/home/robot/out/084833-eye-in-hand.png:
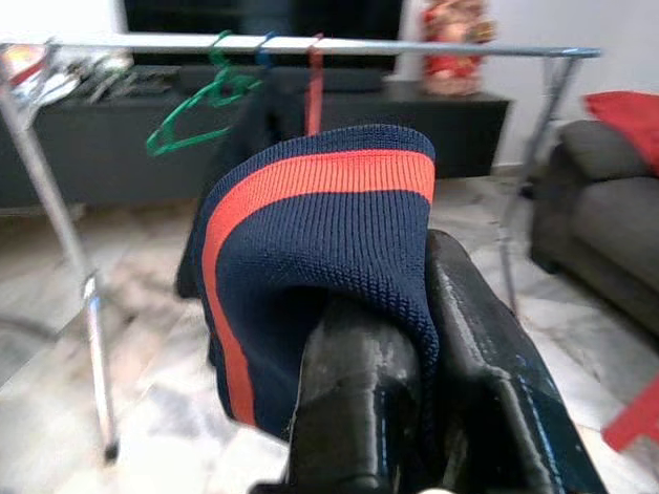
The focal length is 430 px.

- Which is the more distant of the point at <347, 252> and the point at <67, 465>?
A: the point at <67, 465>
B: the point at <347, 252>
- A: the point at <67, 465>
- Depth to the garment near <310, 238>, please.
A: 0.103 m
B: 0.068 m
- B: 0.068 m
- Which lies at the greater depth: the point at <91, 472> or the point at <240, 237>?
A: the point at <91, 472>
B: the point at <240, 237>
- A: the point at <91, 472>
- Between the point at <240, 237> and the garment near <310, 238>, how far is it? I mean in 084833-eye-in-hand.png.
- 0.015 m
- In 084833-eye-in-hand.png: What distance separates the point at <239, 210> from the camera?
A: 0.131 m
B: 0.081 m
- B: 0.081 m
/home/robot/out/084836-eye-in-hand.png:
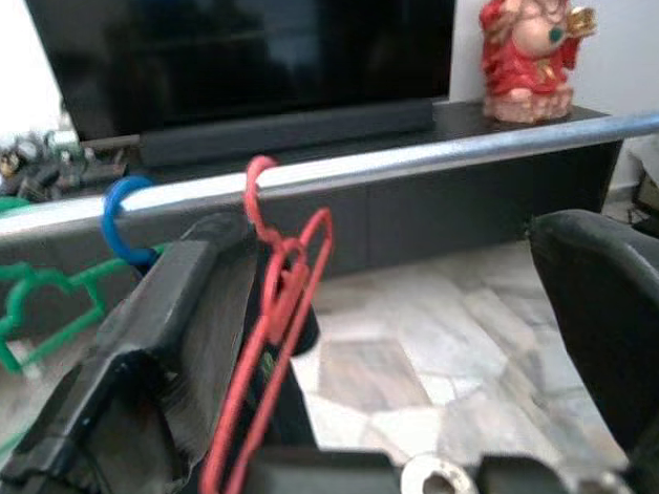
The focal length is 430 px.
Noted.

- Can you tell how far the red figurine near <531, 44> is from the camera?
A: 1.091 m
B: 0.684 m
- A: 1.091 m
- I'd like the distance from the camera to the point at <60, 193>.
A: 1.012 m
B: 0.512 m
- A: 1.012 m
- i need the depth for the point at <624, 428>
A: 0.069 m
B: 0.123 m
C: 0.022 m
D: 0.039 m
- A: 0.069 m
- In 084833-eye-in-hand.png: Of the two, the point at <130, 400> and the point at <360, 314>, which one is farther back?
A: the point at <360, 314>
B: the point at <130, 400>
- B: the point at <130, 400>
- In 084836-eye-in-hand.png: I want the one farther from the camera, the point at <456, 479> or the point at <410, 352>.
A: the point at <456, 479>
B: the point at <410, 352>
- B: the point at <410, 352>
